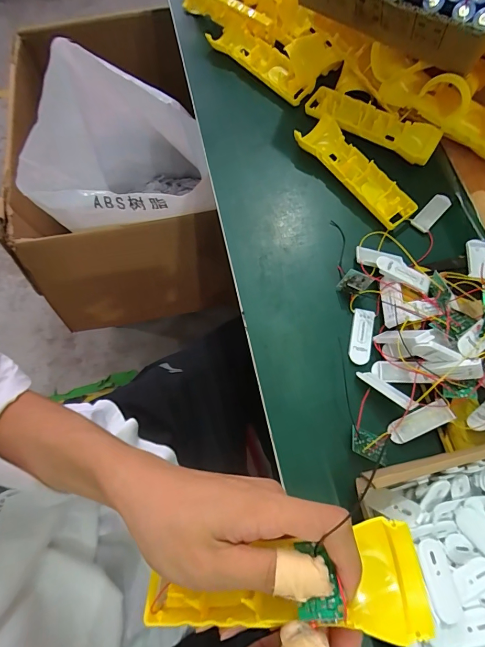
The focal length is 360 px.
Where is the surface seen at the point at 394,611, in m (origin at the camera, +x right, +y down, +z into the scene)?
(0.076, 0.144, 0.183)

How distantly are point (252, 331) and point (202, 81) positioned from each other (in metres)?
0.357

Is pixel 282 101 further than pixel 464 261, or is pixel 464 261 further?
pixel 282 101

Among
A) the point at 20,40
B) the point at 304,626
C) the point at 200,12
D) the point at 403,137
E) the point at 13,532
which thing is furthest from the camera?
the point at 20,40

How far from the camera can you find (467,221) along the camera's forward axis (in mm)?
398

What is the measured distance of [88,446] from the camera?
0.266m

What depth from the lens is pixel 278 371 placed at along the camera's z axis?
364 millimetres

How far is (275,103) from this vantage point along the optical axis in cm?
46.6

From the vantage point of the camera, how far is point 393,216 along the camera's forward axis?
0.397m

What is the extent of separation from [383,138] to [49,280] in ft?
2.180

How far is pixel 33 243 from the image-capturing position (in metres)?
0.673

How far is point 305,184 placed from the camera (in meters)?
0.430

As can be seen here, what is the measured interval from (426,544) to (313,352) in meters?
0.176

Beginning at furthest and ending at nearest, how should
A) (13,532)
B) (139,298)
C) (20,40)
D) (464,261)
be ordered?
(20,40) > (139,298) > (464,261) > (13,532)

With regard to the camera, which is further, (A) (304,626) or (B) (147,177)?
(B) (147,177)

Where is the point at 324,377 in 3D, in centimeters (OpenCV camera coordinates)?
(8.2, 5.4, 35.6)

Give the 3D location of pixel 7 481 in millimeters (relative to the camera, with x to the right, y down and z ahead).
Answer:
(-181, 121, 282)

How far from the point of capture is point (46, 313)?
1216 millimetres

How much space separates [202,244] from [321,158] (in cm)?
34.2

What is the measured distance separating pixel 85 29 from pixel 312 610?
3.925 ft

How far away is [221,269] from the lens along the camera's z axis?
0.766m

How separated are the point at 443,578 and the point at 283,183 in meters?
0.400

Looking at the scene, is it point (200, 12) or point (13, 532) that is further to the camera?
point (200, 12)
